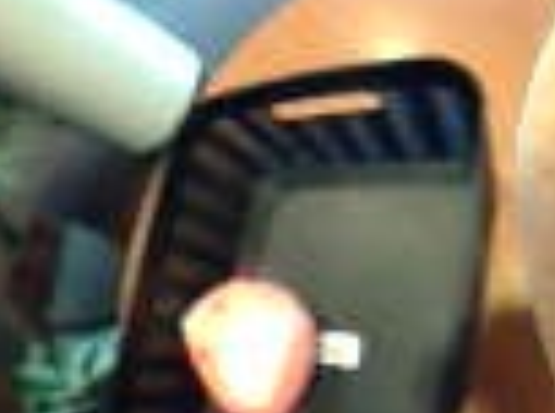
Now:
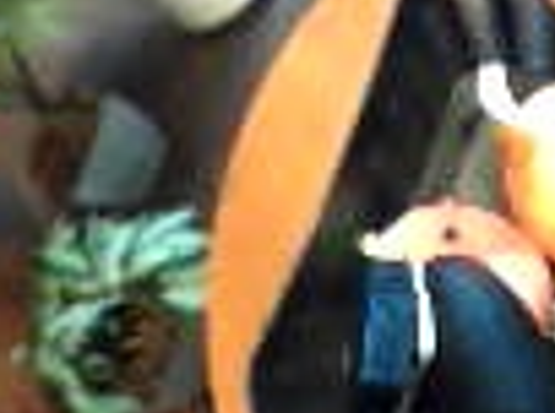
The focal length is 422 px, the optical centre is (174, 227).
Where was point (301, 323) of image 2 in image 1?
[133, 379]
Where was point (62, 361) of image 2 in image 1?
out of view
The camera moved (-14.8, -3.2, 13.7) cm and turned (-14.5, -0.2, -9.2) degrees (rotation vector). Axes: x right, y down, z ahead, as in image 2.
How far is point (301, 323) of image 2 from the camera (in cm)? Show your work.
Match in image 1: (133, 379)
Lens distortion: too large to triangulate
Depth by eye: about 29.5 cm
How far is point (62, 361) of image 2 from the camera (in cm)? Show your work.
Match in image 1: out of view, so can't triangulate
Depth by eye: about 95.4 cm
